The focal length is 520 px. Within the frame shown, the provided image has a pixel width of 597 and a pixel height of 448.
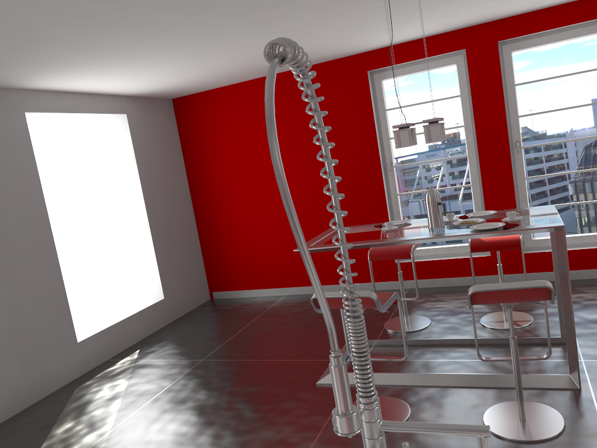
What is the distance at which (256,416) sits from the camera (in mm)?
3410

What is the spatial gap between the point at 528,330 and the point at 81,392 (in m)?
3.69

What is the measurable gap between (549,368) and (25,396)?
3.98 metres

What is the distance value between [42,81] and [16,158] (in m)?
0.68

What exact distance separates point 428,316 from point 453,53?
2660 millimetres

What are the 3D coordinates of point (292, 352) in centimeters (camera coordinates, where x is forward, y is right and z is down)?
(444, -5, 110)

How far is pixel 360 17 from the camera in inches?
156

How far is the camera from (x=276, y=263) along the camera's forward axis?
6323mm

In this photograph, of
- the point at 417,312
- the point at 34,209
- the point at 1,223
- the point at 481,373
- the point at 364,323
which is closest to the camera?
the point at 364,323

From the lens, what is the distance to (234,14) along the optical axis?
334 cm

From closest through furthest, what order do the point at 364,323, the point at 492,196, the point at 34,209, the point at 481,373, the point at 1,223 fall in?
the point at 364,323 → the point at 481,373 → the point at 1,223 → the point at 34,209 → the point at 492,196

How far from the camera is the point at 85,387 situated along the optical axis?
4.43 m

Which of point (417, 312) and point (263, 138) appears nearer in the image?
point (417, 312)

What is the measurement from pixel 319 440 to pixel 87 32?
2.84 meters

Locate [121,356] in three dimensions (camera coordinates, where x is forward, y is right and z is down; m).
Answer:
(5.08, -1.74, 1.30)

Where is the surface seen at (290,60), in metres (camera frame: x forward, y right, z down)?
(0.75, -0.01, -0.24)

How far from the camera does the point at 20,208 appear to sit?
434 centimetres

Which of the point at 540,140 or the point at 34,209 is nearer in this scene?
the point at 34,209

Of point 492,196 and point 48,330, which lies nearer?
point 48,330

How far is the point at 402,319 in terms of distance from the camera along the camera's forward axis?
3.17m

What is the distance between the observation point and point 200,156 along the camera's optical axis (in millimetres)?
6445

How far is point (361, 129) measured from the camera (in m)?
5.63

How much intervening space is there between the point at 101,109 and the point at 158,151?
92 cm
